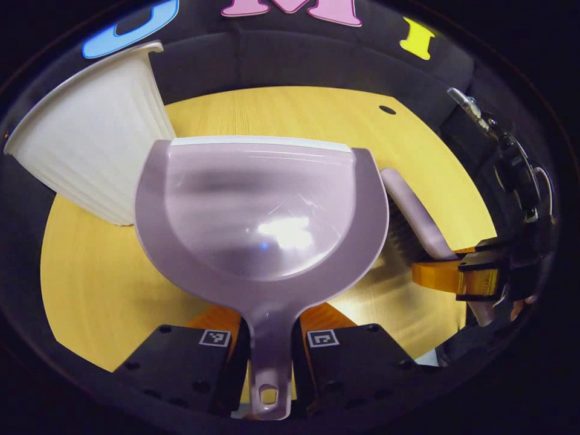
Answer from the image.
Query: the depth at point [214, 323] (centimetres)? Roughly is fine.
Result: ~8 centimetres
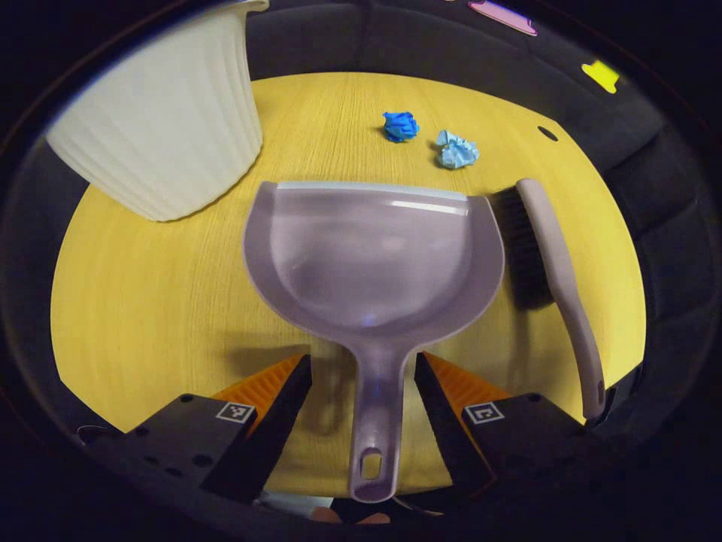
Query: the depth at the dustpan @ [372, 256] (centimetres)? Roughly is fine.
Result: ~18 centimetres
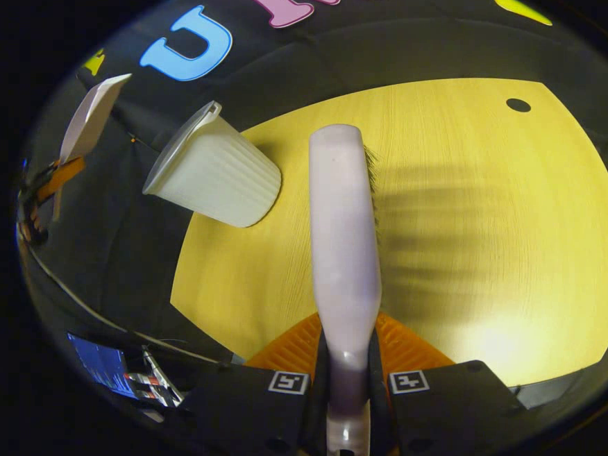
Query: the depth at point [425, 229] (centimetres)? Roughly is fine.
Result: ~23 centimetres
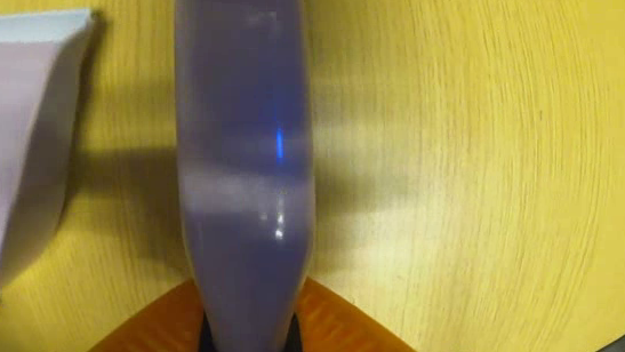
Query: the depth at point [519, 300] (centimetres)? Roughly is fine.
Result: ~18 centimetres
